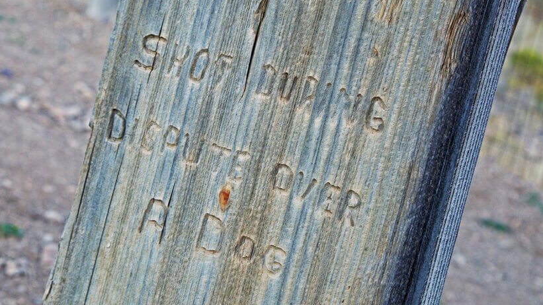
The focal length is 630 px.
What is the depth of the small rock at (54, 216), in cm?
388.1
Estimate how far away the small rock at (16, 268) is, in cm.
328.3
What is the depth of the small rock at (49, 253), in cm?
347.3
